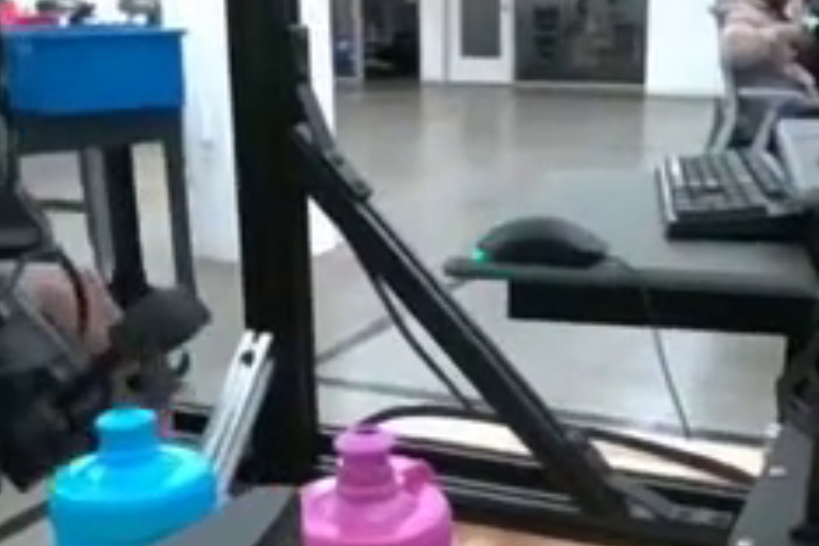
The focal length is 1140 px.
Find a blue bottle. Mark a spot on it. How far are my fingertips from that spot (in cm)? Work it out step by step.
Where the fingertips would meet: pixel (642, 536), depth ≈ 10.9 cm
Blue bottle: pixel (138, 491), depth ≈ 32.5 cm
Forward = object depth - fingertip depth = 32.5 - 10.9 = 21.6 cm
Right of the fingertips ≈ -12.3 cm
Down from the fingertips ≈ 2.4 cm
Total distance = √(forward² + right² + down²) = √(21.6² + (-12.3)² + 2.4²) = 25.0 cm
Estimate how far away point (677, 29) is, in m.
4.975
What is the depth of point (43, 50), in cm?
291.6
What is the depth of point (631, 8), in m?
5.026
